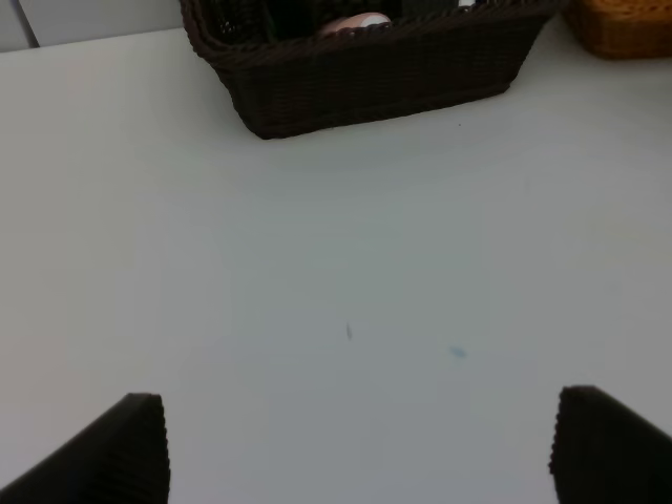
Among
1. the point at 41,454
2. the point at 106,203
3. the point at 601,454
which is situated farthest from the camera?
the point at 106,203

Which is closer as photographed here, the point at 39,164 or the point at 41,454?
the point at 41,454

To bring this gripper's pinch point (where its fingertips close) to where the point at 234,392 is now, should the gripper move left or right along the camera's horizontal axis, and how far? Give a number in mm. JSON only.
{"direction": "left", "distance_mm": 64}

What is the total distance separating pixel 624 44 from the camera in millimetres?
563

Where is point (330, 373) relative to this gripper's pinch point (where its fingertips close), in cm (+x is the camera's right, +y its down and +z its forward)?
(-1.0, 3.8, 24.4)

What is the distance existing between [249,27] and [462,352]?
366 mm

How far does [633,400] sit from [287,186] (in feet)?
0.885

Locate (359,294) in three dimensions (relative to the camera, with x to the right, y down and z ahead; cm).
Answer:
(1.1, 2.5, 40.6)

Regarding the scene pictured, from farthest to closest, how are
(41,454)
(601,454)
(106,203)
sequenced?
(106,203)
(41,454)
(601,454)

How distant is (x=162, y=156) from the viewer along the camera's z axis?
0.502m

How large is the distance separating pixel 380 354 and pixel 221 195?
0.180m

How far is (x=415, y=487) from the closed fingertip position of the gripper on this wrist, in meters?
0.218

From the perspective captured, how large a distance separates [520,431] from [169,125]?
363mm

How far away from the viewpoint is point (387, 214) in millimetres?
454

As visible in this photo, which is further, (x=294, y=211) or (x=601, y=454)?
(x=294, y=211)

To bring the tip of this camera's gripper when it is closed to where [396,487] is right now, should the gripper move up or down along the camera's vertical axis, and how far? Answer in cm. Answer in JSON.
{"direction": "down", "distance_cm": 8.6}

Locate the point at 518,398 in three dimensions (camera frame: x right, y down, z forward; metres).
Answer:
(0.097, 0.079, 0.354)

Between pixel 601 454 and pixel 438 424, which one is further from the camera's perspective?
pixel 438 424

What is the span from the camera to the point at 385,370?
1.207 ft

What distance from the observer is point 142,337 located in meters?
0.388

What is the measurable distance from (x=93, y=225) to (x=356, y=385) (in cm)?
22.7

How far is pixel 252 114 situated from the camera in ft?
1.597

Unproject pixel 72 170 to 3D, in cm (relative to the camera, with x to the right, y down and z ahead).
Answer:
(-20.6, -6.6, 49.3)

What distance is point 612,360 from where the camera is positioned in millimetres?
369

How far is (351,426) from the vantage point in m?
0.345

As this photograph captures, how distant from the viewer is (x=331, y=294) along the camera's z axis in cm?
40.6

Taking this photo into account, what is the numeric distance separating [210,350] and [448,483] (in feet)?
0.511
